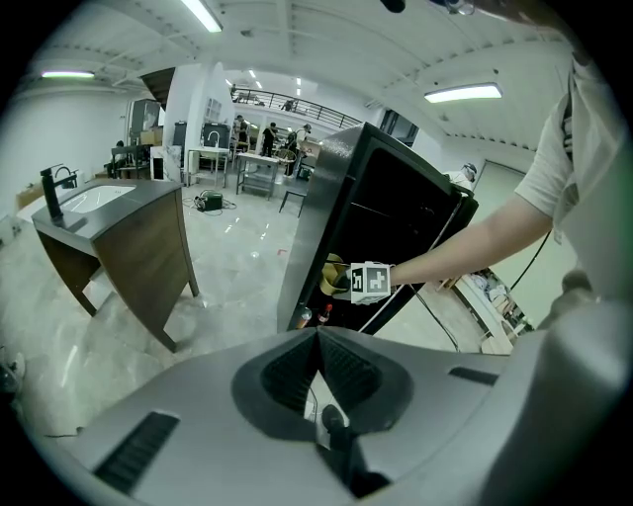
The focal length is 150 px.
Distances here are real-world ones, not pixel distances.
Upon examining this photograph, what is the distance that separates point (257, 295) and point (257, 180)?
8.925 feet

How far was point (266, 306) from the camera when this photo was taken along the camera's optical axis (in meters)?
1.06

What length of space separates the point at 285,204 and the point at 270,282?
214.1 centimetres

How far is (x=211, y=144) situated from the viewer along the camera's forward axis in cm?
229.1

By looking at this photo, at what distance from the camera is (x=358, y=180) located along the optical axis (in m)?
0.28

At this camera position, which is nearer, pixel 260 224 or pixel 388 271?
pixel 388 271

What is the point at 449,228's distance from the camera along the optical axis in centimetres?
38.2

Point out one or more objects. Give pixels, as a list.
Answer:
- sink cabinet [137, 247]

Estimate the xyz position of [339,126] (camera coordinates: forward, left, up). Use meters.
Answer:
(4.161, -0.813, 4.333)

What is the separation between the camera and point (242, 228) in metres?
1.82

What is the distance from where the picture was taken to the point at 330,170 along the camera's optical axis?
14.27 inches

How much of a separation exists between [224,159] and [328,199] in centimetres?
367.8

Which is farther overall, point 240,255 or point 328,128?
point 328,128

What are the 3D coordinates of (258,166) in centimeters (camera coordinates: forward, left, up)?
(279.6, 121.3, 182.9)

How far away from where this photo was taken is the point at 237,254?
141.6 centimetres

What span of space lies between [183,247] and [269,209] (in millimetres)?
2039

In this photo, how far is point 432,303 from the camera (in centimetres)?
173.4

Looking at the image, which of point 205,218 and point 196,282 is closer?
point 196,282
